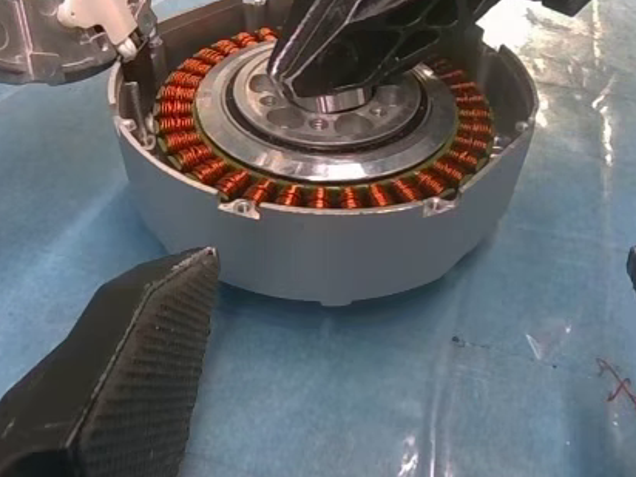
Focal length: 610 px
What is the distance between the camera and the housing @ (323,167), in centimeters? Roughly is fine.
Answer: 11
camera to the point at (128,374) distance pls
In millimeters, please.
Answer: 70
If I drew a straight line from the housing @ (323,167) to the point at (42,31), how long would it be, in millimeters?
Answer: 58
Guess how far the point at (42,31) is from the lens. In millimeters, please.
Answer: 112
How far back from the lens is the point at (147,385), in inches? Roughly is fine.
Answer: 3
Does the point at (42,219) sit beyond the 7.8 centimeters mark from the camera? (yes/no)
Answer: Yes
